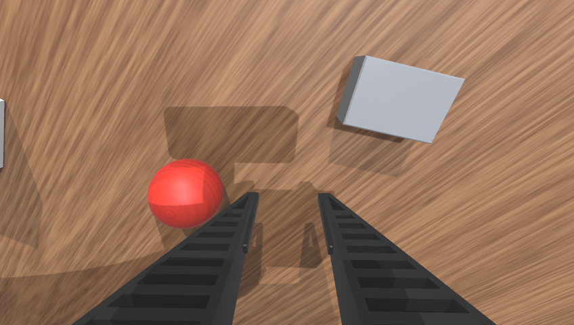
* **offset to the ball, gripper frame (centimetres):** left: 5.1, up: 0.3 and back: 0.3
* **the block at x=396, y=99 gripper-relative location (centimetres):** right: 4.9, up: 4.7 and forward: 0.9
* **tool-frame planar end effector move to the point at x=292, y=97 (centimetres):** right: 0.2 and up: 4.4
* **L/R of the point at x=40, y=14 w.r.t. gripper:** left
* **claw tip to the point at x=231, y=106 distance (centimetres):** 6.0
